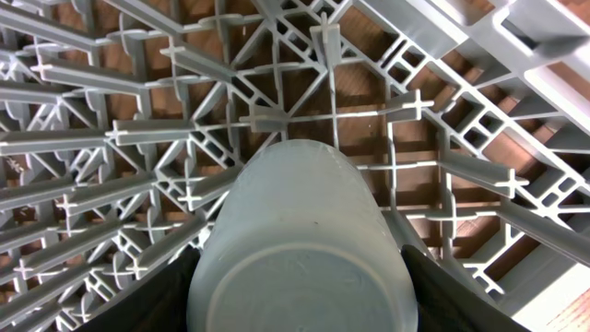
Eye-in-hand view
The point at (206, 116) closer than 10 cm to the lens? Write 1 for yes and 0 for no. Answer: 0
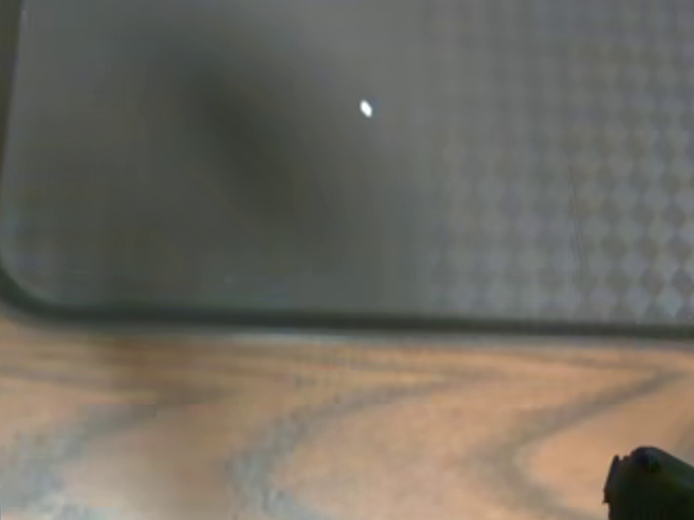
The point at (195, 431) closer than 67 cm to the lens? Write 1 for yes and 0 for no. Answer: 1
